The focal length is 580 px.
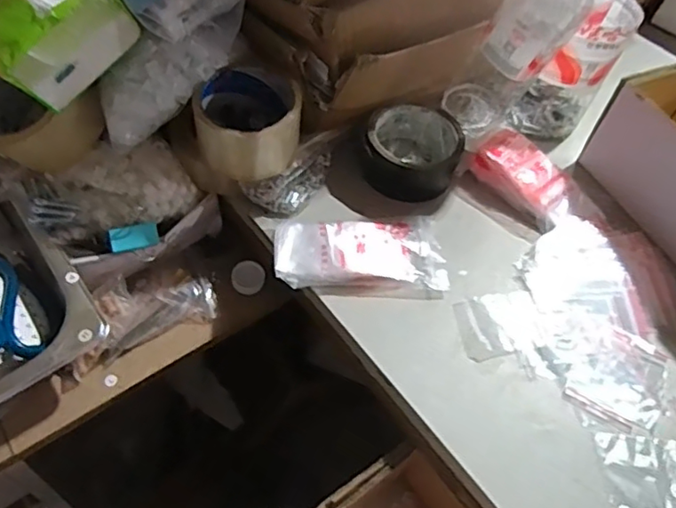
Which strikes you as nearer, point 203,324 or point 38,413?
point 38,413

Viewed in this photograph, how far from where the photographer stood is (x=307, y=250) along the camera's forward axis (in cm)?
48.6

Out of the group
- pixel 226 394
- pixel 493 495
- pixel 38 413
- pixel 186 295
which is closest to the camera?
pixel 493 495

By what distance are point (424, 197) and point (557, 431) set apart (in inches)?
8.91

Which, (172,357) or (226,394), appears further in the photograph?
(226,394)

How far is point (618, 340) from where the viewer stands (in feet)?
1.594

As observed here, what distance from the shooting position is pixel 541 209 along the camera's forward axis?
21.02 inches

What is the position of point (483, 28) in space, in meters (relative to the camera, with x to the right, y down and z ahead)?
(0.129, -0.203, 0.513)

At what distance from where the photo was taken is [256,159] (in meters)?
0.471

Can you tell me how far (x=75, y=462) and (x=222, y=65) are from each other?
0.551 meters

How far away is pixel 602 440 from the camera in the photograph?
17.25 inches

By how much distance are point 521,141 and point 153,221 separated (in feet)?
1.184

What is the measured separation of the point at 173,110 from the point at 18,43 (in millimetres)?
128

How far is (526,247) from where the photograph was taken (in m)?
0.530

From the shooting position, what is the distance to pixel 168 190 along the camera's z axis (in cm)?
50.3

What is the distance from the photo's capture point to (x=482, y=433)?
0.433 metres

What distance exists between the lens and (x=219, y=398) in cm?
82.0

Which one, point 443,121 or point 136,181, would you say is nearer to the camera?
point 136,181

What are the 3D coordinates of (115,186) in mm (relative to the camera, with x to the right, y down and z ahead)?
(-200, -61, 499)

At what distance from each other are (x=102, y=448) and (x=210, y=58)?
0.545 metres

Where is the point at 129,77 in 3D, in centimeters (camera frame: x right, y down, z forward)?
(-17.3, -14.6, 45.4)

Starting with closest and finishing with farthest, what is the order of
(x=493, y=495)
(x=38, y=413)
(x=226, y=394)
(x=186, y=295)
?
(x=493, y=495)
(x=38, y=413)
(x=186, y=295)
(x=226, y=394)

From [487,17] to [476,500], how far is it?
389 millimetres
